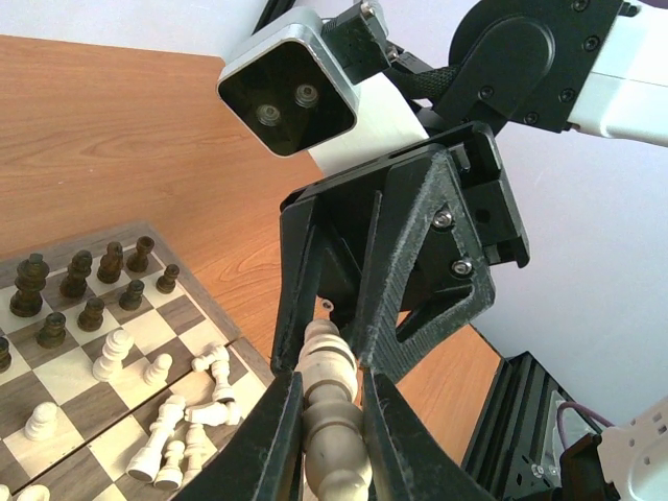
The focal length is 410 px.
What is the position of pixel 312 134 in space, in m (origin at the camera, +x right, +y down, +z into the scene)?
(-0.007, -0.046, 0.158)

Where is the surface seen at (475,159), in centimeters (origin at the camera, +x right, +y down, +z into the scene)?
(5.6, -3.6, 15.8)

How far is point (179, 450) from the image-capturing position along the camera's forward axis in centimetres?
26.5

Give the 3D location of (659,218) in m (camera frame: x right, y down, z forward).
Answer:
(0.442, -0.045, 0.542)

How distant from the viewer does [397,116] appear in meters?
0.17

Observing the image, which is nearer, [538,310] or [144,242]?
[144,242]

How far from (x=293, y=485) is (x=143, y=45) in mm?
694

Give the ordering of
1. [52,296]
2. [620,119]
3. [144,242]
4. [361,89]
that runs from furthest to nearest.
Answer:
[144,242]
[52,296]
[620,119]
[361,89]

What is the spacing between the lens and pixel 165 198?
44.6 cm

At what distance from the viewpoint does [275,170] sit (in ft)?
1.98

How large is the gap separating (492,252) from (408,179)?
57 millimetres

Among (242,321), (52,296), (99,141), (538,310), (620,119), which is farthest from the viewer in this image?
(538,310)

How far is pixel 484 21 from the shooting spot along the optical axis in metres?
0.18

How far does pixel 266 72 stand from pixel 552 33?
12.6cm

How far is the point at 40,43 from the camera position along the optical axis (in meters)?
0.49

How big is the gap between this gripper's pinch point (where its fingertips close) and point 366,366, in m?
0.02

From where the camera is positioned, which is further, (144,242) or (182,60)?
(182,60)

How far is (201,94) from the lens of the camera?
0.62 metres

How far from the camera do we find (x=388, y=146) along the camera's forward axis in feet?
0.58

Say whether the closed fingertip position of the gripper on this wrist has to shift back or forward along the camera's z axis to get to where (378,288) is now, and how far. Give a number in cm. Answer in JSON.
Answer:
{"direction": "forward", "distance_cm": 2.4}

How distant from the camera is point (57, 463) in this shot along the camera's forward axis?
0.24 meters

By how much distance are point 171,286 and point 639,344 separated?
2.147 feet

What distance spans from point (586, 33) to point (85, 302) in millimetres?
344

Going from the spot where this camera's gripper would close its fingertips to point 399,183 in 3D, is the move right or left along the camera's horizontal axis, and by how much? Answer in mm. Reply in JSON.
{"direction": "right", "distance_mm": 23}

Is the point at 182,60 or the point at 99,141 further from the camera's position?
the point at 182,60

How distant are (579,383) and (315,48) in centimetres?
72.2

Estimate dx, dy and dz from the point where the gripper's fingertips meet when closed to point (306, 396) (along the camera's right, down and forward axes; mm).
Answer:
(-6, -1, 0)
